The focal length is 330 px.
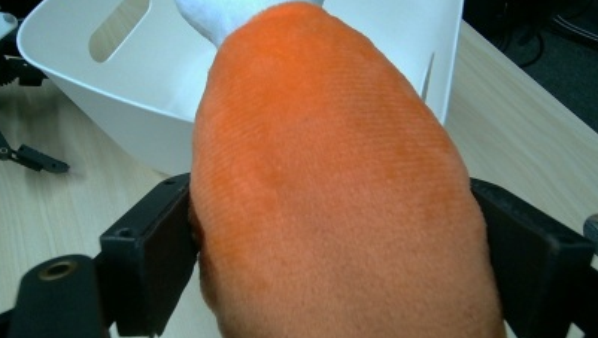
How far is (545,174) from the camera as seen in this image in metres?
0.323

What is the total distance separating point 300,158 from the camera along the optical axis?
65mm

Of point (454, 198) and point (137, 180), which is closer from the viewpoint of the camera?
point (454, 198)

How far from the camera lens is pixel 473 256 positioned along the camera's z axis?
2.67 inches

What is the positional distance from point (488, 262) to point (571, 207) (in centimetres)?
31.7

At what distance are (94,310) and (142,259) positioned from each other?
0.013 m

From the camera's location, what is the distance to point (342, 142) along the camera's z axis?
6.6 centimetres

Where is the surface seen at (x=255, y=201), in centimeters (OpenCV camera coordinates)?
(-0.9, 0.7, 6.5)

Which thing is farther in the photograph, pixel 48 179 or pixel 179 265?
pixel 48 179

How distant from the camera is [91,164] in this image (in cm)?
32.0

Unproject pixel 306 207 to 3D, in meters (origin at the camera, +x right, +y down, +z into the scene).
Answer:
(0.001, 0.008, 0.063)

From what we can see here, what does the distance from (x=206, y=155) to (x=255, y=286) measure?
0.031 meters

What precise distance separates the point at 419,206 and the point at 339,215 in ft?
0.054

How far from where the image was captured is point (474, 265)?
67 millimetres

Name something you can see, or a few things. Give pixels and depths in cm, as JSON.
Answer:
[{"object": "bin", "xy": [73, 55], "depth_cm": 22.9}, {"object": "drumstick", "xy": [328, 182], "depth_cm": 6.4}]

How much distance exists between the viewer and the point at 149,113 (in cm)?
17.2

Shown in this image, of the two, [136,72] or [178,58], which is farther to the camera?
[178,58]

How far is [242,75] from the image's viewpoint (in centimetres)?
7.4
